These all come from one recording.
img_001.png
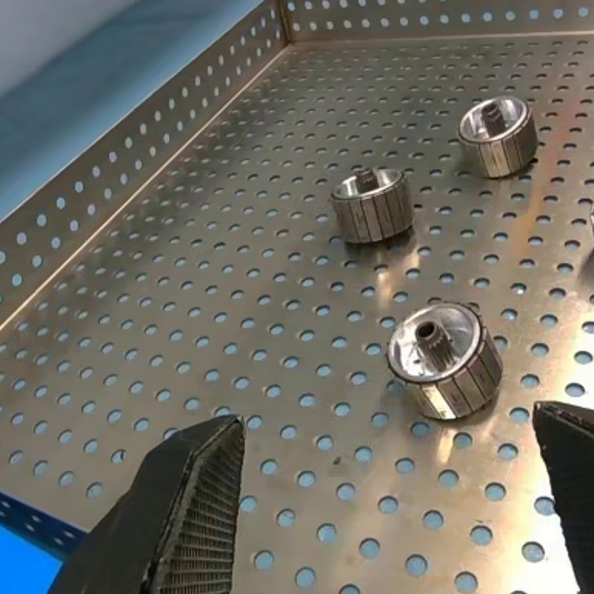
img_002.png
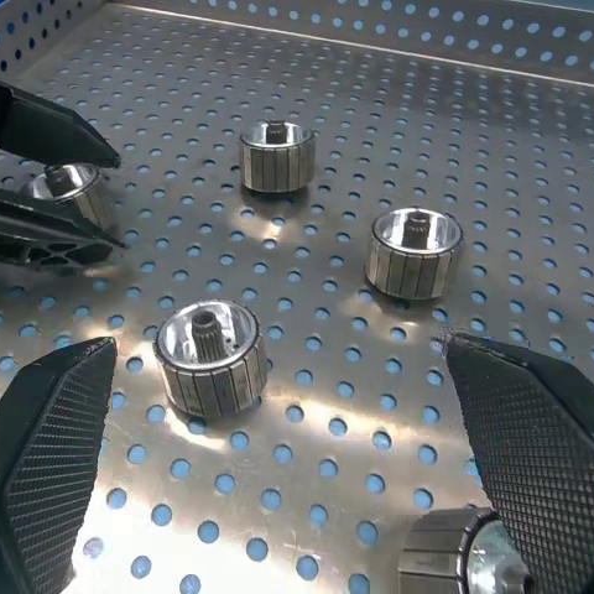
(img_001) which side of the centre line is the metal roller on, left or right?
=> right
